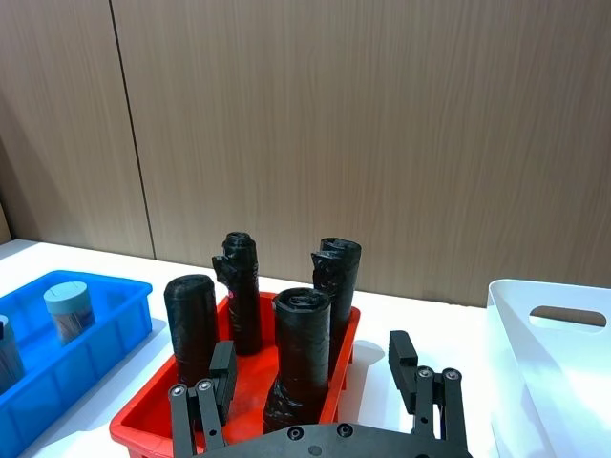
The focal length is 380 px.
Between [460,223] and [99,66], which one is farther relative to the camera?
[99,66]

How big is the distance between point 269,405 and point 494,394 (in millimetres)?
225

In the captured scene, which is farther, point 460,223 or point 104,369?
point 460,223

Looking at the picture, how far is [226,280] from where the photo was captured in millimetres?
451

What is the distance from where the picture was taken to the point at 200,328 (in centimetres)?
34.6

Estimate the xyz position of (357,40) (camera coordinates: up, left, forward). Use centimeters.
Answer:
(26.0, -7.4, 51.3)

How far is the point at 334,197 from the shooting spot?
607 millimetres

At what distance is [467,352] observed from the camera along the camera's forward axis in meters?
0.494

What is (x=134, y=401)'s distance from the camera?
1.097 feet

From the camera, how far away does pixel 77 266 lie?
75.0cm

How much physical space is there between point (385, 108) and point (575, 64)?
0.228 metres

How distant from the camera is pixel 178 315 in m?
0.336

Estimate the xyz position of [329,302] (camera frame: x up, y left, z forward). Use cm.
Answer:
(-6.1, -2.2, 31.3)

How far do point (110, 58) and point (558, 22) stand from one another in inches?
26.23

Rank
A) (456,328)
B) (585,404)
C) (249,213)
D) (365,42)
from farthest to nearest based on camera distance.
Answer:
(249,213)
(456,328)
(365,42)
(585,404)

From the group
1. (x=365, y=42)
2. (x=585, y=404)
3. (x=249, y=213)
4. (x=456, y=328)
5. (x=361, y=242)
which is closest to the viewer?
(x=585, y=404)

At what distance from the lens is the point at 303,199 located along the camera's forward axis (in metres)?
0.625

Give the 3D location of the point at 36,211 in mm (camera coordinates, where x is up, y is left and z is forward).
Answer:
(41, 598, 834)

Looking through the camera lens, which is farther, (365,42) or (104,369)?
(365,42)

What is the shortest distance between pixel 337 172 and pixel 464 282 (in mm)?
265

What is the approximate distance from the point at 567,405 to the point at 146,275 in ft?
2.208

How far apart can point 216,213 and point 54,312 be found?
29.9 centimetres

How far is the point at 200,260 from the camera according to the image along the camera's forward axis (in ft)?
2.435
